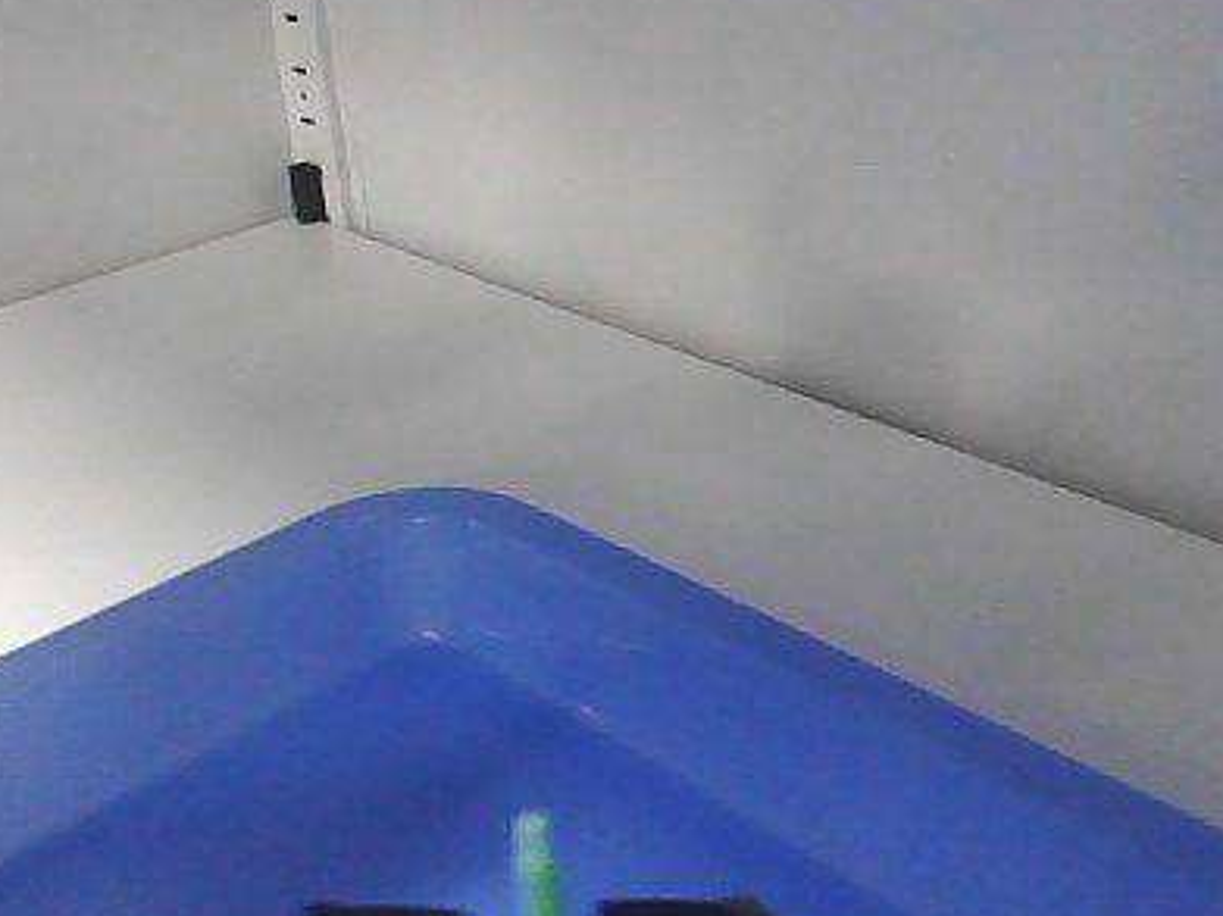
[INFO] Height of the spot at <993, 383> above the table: 5.2 cm
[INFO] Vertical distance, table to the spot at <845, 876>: 2.1 cm
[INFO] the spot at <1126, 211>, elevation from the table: 10.5 cm
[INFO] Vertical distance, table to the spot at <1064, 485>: 3.1 cm
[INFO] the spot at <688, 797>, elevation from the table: 1.8 cm
